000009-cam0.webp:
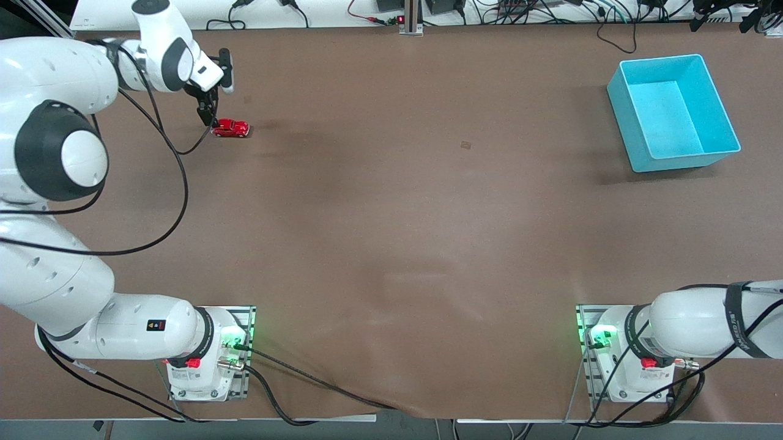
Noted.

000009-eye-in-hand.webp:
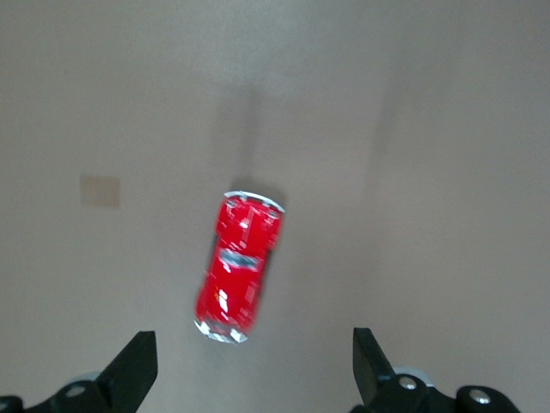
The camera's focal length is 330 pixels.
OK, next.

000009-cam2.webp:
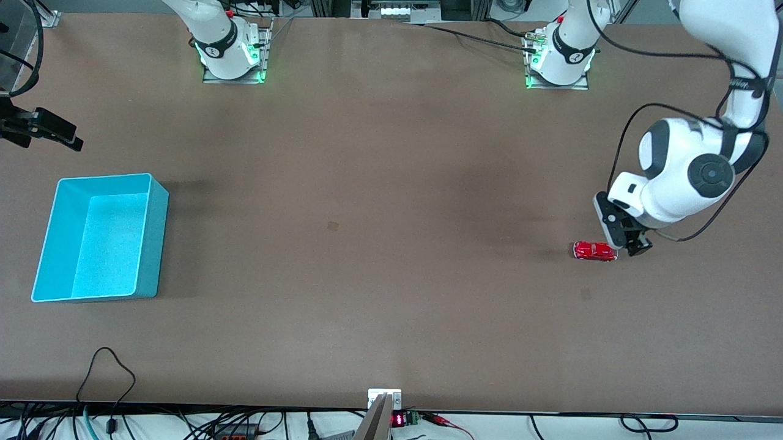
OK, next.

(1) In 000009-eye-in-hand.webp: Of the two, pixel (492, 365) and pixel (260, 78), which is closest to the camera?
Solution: Pixel (260, 78).
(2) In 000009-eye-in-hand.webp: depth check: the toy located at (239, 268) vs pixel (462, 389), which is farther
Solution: The toy located at (239, 268).
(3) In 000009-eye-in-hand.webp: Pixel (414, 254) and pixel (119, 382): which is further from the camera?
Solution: Pixel (414, 254).
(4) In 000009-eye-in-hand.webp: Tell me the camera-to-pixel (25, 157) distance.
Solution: Around 0.238 meters.
